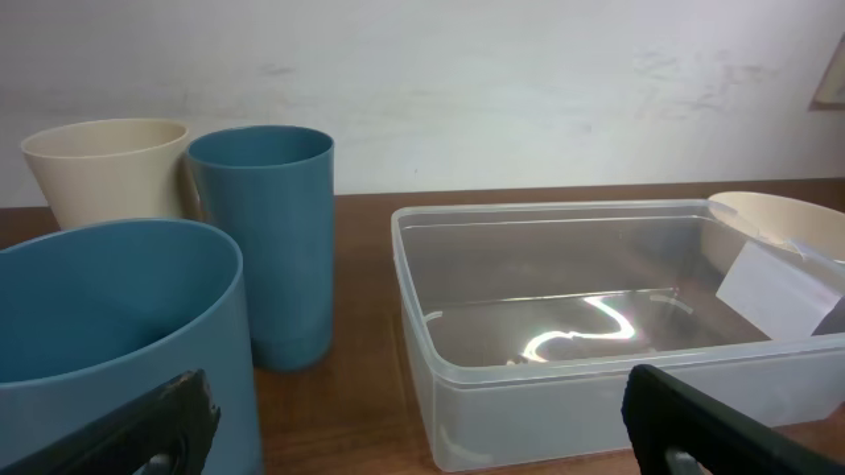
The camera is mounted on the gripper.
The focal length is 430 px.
Where is the container at pixel [561, 292] left-right relative to the gripper fingers, and how far? I need it in inches.
5.4 inches right
What left-right shift would put the TCP in line with the blue cup at pixel [280, 190]? I need it in inches.
3.2 inches left
What's the left-right, up-down, front-back correction to get the jaws on the outer cup at pixel [107, 165]? I need it in inches.
7.0 inches left, 0.1 inches up, 6.4 inches forward
Say whether the arm needs to shift left or right to align with the inner cup at pixel [262, 145].
left
What's the remaining forward stroke to the container at pixel [561, 292]? I need it in inches.
about 11.4 inches
